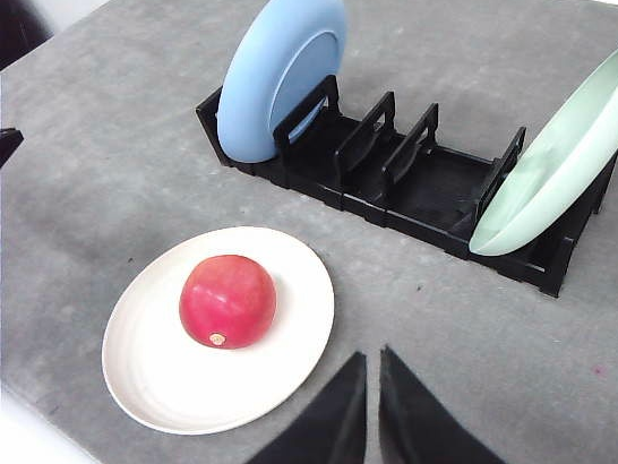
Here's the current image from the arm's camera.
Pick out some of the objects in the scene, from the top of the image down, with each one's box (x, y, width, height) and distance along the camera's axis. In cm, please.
white plate: [102, 227, 232, 208], 43.2 cm
red apple: [179, 255, 97, 94], 40.9 cm

